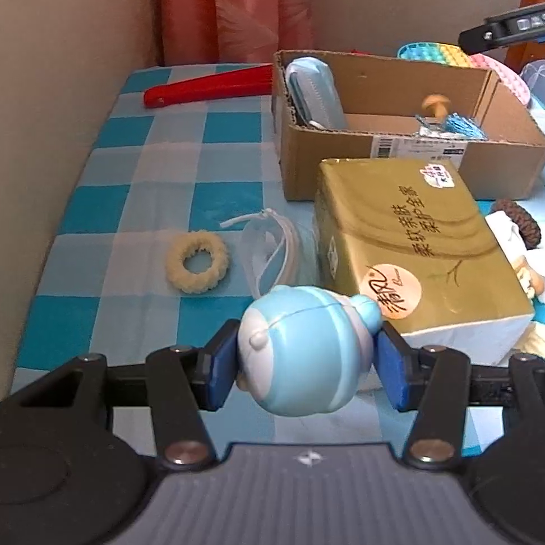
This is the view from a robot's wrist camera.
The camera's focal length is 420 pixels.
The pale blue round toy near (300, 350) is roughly 4 centimetres across.
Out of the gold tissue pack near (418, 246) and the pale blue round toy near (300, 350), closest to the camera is the pale blue round toy.
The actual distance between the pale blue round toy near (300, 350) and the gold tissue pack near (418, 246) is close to 12 centimetres.
